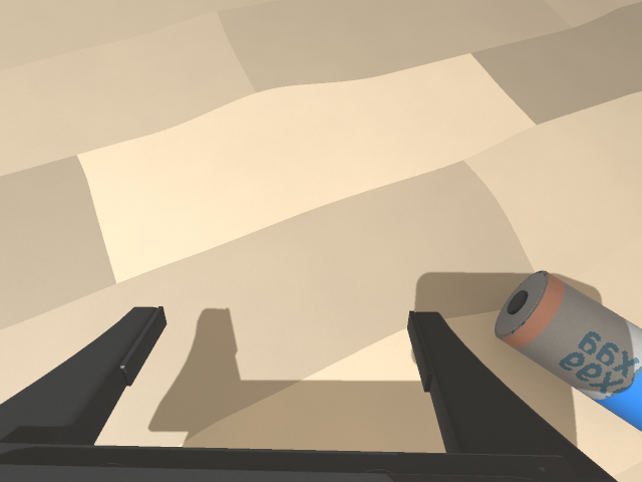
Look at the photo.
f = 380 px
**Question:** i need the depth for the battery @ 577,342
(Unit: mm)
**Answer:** 107 millimetres

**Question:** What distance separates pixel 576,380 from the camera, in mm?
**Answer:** 112 millimetres

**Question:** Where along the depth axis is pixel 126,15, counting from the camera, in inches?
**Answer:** 7 inches

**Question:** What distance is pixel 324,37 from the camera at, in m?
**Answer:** 0.19 metres

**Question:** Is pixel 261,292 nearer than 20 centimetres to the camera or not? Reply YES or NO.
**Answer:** YES

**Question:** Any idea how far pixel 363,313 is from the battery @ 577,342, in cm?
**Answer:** 6 centimetres

